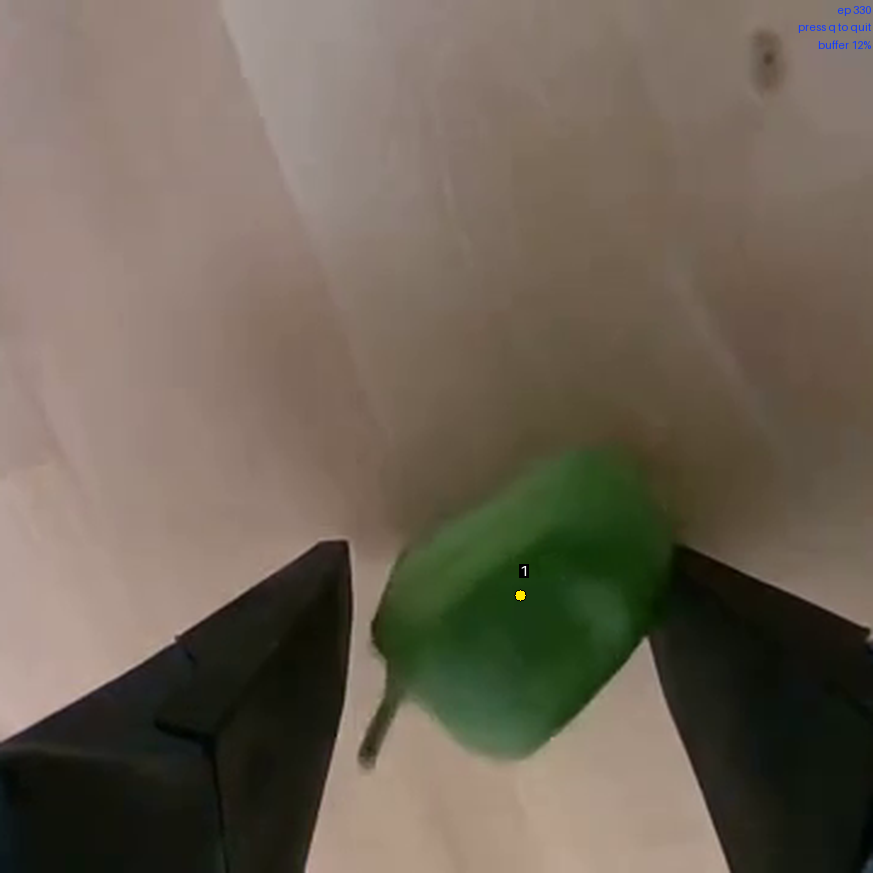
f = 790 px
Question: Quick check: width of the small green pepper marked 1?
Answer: 2.8 centimetres

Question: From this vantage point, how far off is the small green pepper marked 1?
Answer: 9.2 centimetres

